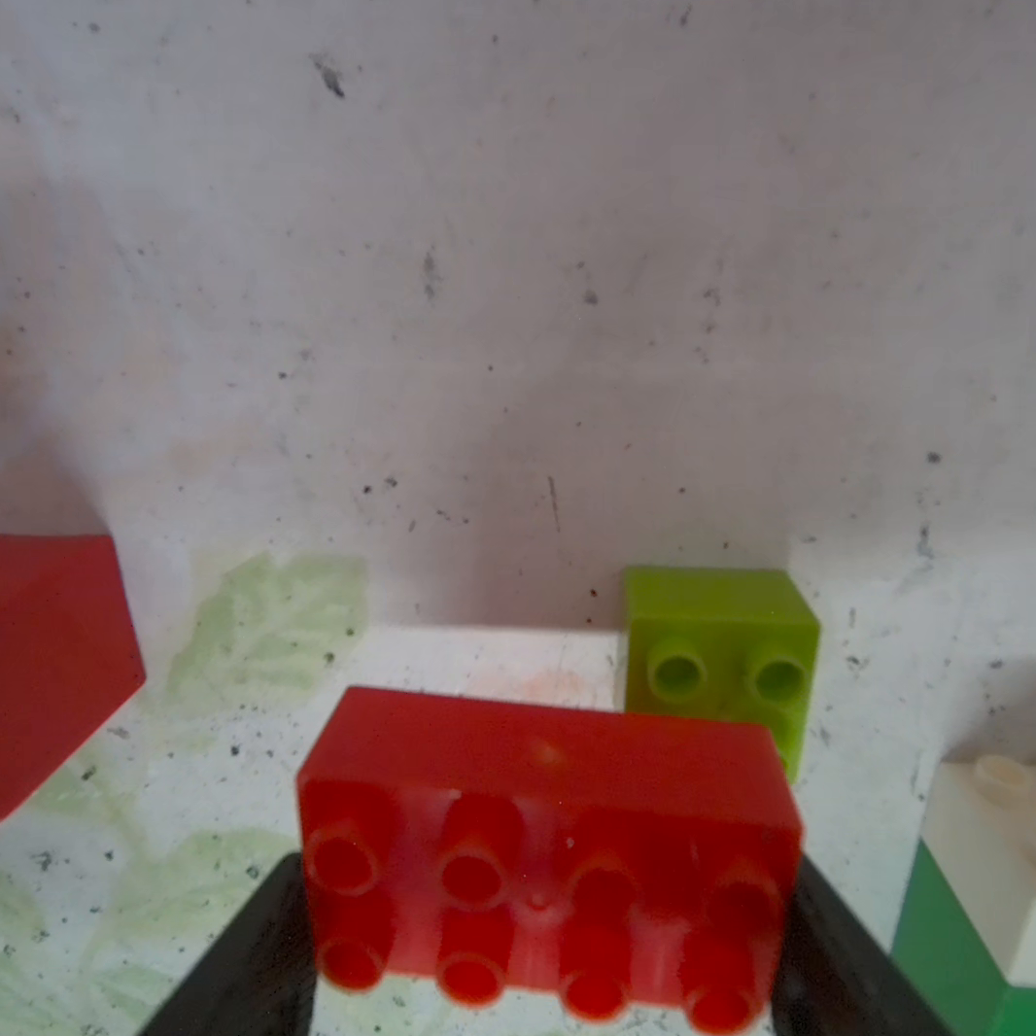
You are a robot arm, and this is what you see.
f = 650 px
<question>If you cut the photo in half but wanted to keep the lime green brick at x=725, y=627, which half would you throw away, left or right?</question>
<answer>left</answer>
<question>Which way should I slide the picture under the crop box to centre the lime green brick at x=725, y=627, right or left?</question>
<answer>left</answer>
